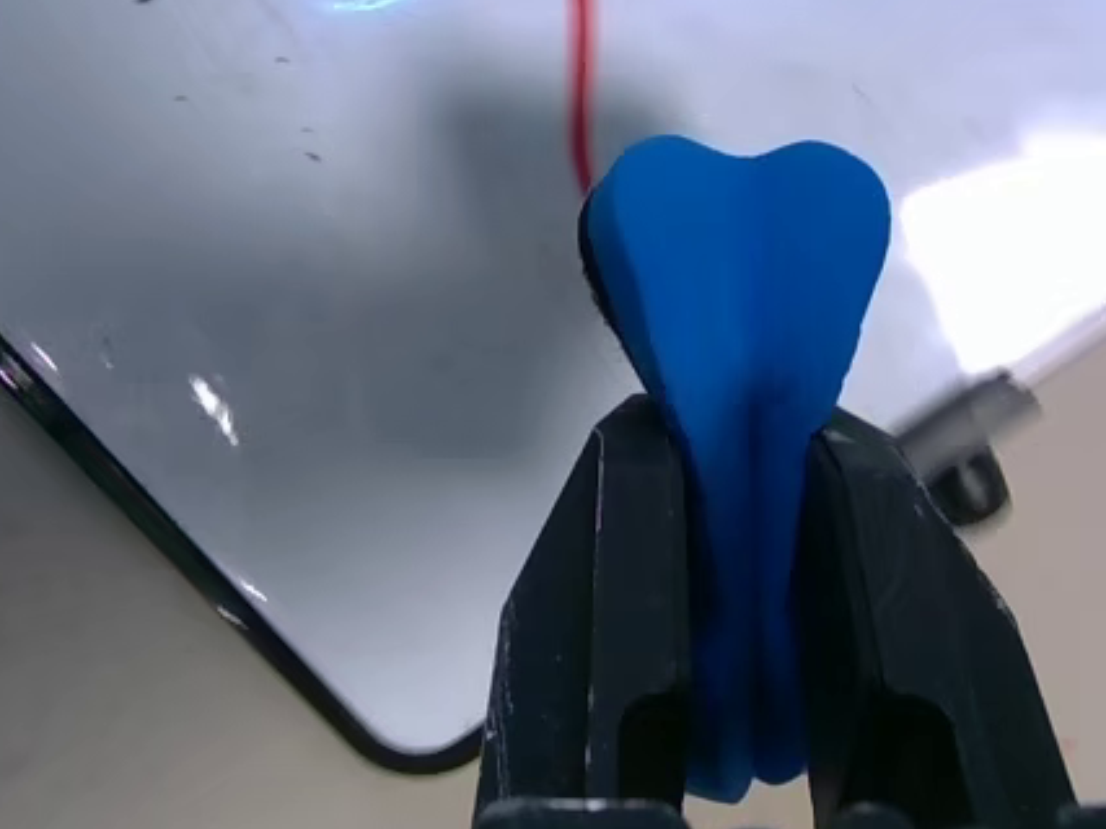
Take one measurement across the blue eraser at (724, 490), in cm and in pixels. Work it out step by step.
Actual size ≈ 6.7 cm
Edges: (713, 791), (738, 156)
Size in pixels = √((738 - 713)² + (791 - 156)²) = 635 px
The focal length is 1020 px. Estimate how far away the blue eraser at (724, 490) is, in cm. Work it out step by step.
Distance from the camera = focal length × actual size / size in pixels = 1020 × 6.7 / 635 = 10.8 cm
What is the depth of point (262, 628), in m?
0.159
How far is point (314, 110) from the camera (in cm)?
14.9
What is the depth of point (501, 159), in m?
0.152
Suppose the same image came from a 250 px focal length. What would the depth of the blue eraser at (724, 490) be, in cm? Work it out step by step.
Distance from the camera = focal length × actual size / size in pixels = 250 × 6.7 / 635 = 2.6 cm
